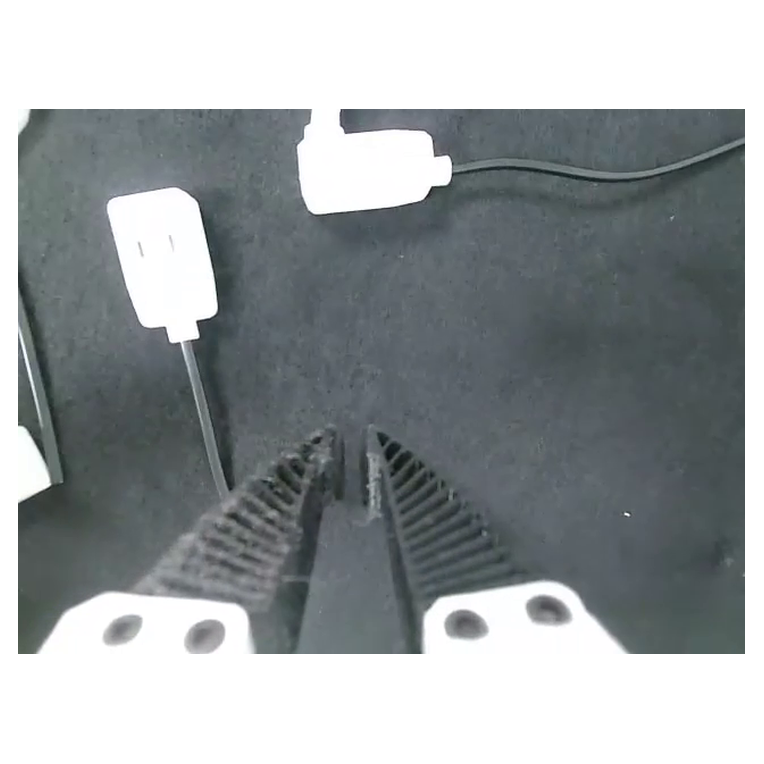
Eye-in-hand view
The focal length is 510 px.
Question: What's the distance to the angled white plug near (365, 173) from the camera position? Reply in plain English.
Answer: The camera depth at the angled white plug near (365, 173) is 18.8 centimetres.

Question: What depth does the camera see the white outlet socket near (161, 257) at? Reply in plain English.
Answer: Along the camera's viewing axis, the white outlet socket near (161, 257) is 19.4 centimetres out.

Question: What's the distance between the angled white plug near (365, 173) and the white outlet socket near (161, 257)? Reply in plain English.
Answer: The Euclidean distance from the angled white plug near (365, 173) to the white outlet socket near (161, 257) measures 8.2 centimetres.

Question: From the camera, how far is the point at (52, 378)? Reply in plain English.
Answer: The estimated depth of the point at (52, 378) from the camera is 22.0 centimetres.

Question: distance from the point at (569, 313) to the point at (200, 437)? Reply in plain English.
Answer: A straight line from the point at (569, 313) to the point at (200, 437) would be 16.7 centimetres long.

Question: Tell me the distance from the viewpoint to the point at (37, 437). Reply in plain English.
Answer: The point at (37, 437) sits 22.3 centimetres from the camera.

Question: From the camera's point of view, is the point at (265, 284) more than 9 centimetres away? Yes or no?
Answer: Yes

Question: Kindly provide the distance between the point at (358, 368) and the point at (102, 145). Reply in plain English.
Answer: The point at (358, 368) and the point at (102, 145) are 13.6 centimetres apart.

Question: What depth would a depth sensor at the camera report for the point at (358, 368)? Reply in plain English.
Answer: The estimated depth of the point at (358, 368) from the camera is 22.1 centimetres.

